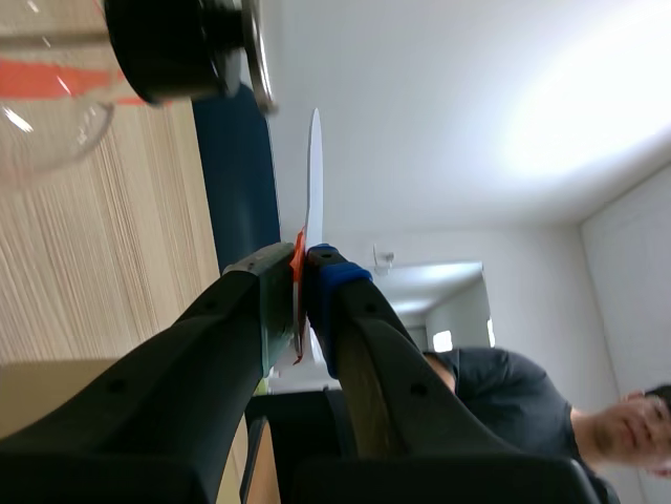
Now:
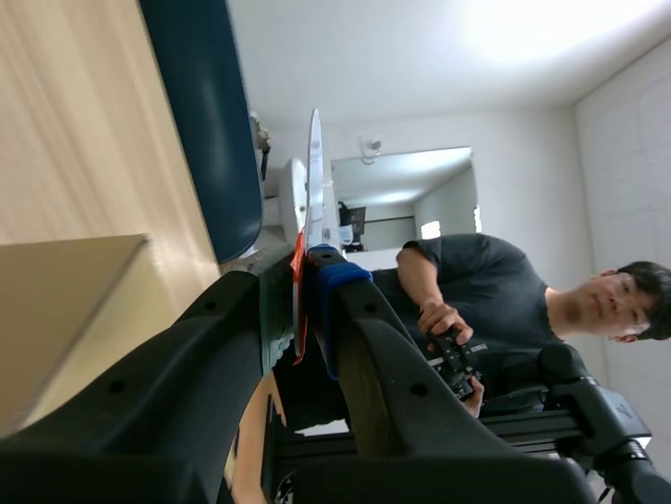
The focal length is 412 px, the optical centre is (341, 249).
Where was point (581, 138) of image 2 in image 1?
[589, 255]
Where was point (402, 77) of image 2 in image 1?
[414, 195]
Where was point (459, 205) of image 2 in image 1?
[472, 317]
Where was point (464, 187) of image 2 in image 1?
[476, 299]
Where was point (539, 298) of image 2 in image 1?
[564, 422]
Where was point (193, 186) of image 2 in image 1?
hidden
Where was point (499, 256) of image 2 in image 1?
[519, 374]
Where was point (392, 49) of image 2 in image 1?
[406, 172]
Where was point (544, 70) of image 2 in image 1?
[548, 194]
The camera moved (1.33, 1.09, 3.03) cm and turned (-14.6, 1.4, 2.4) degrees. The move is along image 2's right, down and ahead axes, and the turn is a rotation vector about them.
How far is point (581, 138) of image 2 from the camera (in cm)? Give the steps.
In image 1: (589, 255)
Lens distortion: small
With the camera's turn undone = (589, 255) rotated by (14.6, -1.4, -2.4) degrees = (581, 138)
Disparity in x = 581 - 581 = 0 px, too small to triangulate
Estimated depth ≈ 274.5 cm
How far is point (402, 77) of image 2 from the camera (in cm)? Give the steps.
In image 1: (414, 195)
Lens distortion: small
With the camera's turn undone = (414, 195) rotated by (14.6, -1.4, -2.4) degrees = (404, 79)
Disparity in x = 404 - 402 = 2 px, too small to triangulate
Estimated depth ≈ 223.6 cm
